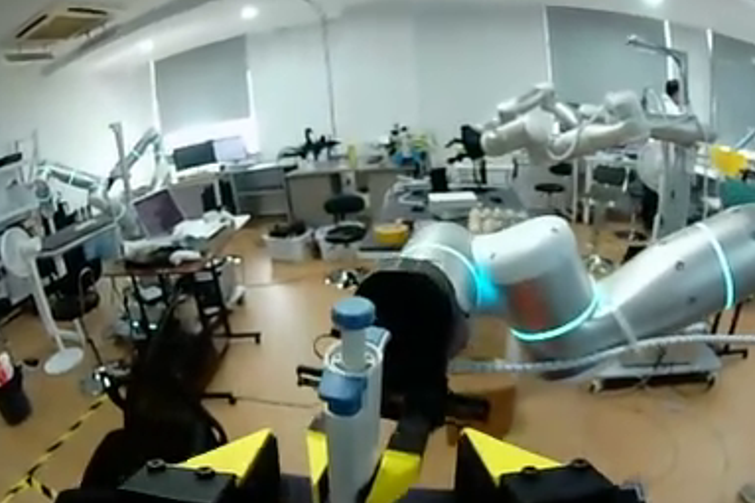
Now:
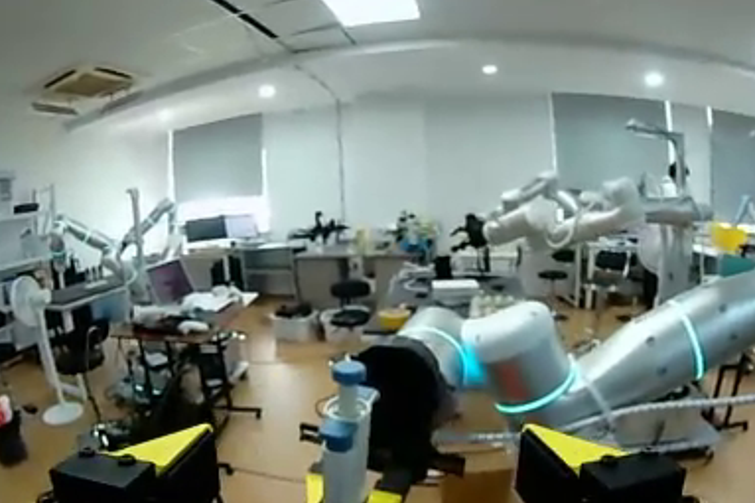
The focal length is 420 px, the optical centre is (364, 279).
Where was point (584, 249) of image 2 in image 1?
[581, 163]
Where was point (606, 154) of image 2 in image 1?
[603, 68]
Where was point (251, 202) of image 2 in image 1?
[239, 124]
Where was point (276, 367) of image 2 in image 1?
[273, 289]
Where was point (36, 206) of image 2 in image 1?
[19, 155]
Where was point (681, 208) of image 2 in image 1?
[685, 126]
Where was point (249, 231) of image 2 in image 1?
[238, 153]
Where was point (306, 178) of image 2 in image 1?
[294, 96]
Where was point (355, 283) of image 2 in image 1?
[349, 198]
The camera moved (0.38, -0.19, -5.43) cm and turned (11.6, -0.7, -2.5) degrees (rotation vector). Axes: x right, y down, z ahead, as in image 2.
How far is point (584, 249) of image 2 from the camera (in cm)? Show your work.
Same point in image 1: (581, 163)
Lens distortion: too large to triangulate
Depth: about 402.4 cm
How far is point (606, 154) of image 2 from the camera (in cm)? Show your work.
Same point in image 1: (603, 68)
Lens distortion: too large to triangulate
Depth: about 428.9 cm
